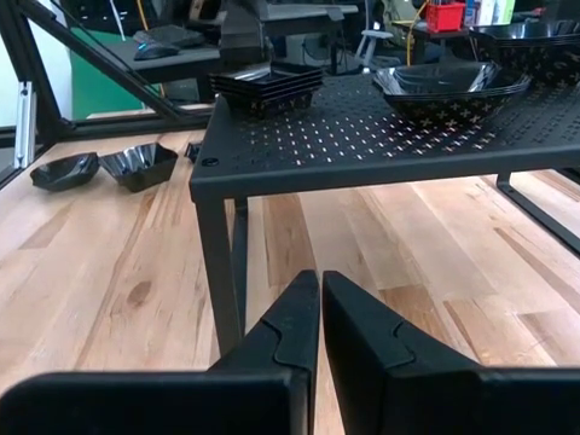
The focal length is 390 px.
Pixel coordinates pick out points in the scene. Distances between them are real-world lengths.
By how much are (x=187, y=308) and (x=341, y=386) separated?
0.831ft

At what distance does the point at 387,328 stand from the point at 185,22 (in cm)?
39.9

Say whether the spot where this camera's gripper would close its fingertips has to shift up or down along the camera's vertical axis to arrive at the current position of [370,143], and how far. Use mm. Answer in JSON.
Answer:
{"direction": "up", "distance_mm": 61}

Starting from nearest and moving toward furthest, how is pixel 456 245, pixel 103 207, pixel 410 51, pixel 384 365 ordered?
pixel 384 365, pixel 456 245, pixel 103 207, pixel 410 51

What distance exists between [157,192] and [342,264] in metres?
0.275

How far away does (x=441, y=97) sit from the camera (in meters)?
0.226

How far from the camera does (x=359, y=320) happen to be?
0.245 feet

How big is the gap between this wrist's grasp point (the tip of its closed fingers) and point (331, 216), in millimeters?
322

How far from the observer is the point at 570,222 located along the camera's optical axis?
387mm

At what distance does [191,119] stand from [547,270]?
62.1 centimetres

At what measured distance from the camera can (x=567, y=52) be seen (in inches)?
11.01

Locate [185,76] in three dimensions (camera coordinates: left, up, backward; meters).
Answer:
(0.304, 0.409, -1.136)

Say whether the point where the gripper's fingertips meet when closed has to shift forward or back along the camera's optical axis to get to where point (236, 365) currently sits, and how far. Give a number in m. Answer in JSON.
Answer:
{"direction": "back", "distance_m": 0.051}

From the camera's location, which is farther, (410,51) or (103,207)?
(410,51)

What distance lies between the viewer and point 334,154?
215 mm

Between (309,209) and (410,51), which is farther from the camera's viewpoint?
(410,51)

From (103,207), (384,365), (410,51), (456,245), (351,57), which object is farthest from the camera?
(351,57)

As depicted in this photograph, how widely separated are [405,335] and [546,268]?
1.080 feet

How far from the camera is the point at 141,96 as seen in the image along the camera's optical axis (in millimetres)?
703

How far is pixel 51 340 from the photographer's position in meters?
0.295

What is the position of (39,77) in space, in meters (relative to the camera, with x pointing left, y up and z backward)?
(0.433, 0.241, -0.667)

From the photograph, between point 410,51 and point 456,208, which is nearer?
point 456,208

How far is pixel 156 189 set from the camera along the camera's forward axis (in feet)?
1.695

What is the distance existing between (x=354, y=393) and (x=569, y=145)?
0.659 feet

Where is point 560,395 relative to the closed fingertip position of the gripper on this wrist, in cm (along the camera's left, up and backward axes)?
(-1.6, 0.3, 7.3)

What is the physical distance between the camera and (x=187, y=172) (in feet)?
1.832

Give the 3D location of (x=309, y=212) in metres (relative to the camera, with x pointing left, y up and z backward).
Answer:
(-0.022, 0.006, -0.439)
